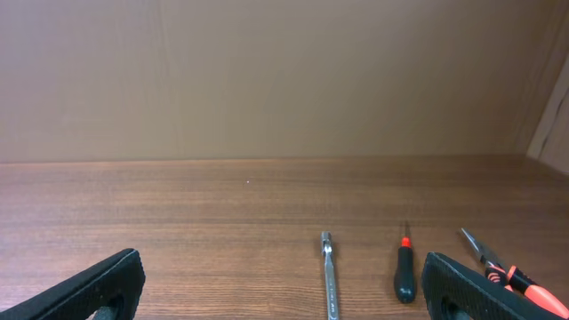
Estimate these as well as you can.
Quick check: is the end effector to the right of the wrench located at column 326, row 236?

nope

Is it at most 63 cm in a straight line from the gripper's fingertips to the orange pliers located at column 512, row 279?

yep

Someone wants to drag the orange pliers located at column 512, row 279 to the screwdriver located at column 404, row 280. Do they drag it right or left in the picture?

left

